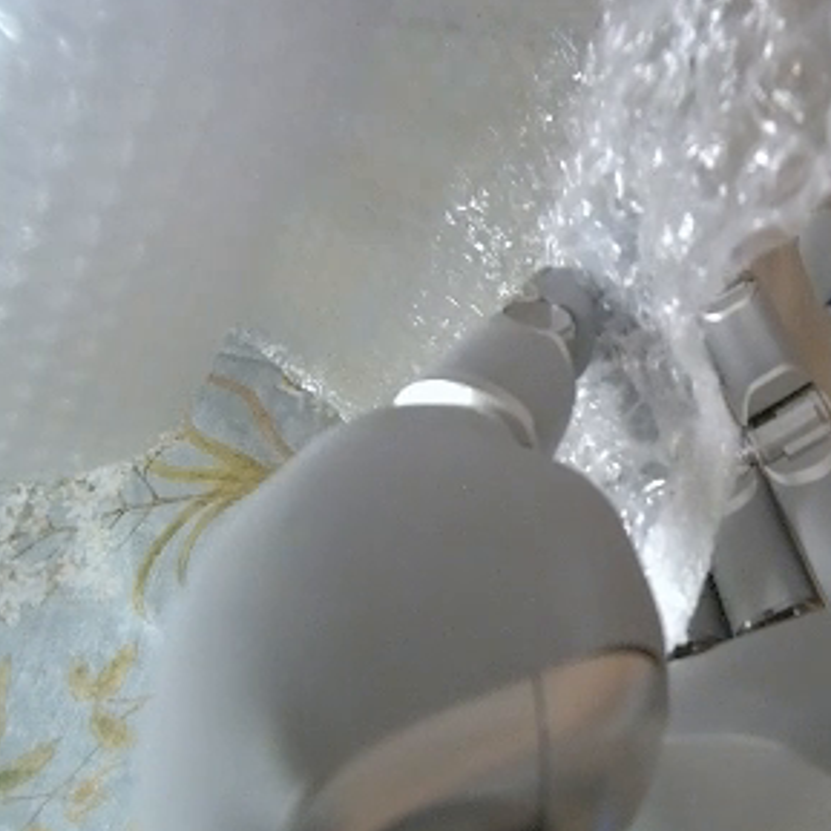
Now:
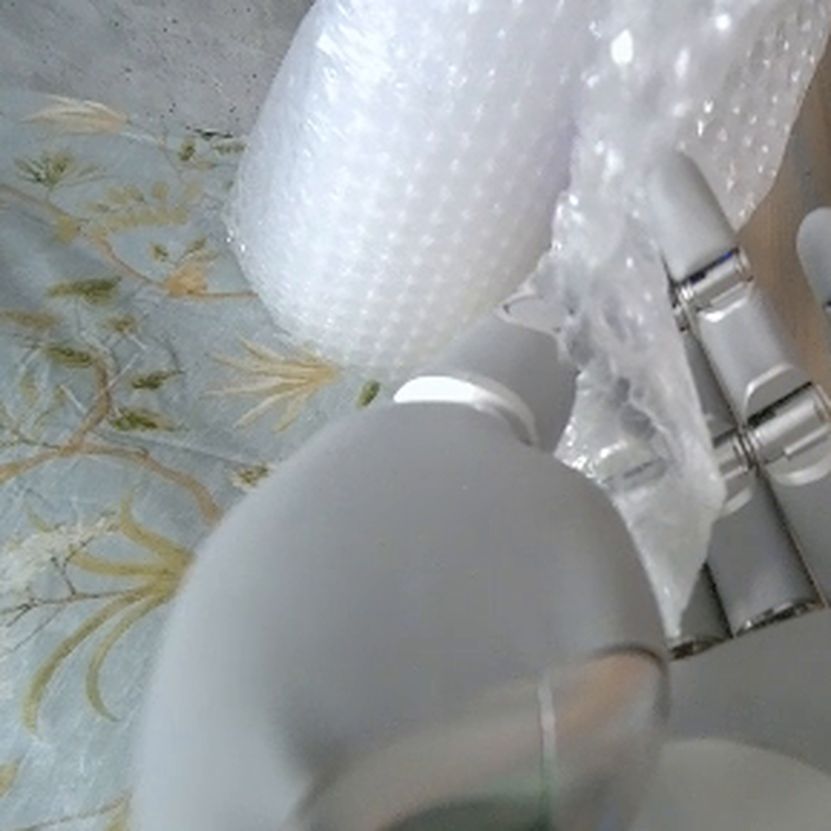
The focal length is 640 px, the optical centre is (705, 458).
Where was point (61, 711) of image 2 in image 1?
[163, 600]
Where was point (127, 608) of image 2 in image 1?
[201, 510]
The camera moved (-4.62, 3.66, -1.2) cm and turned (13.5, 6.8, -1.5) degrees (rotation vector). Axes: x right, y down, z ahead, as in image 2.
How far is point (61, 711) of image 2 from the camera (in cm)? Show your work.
Match in image 1: (163, 600)
Lens distortion: small, but non-square pixels can throw off triangulation
Estimated depth ~ 35.3 cm
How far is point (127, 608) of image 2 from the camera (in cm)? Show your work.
Match in image 1: (201, 510)
Lens distortion: small, but non-square pixels can throw off triangulation
Estimated depth ~ 39.5 cm
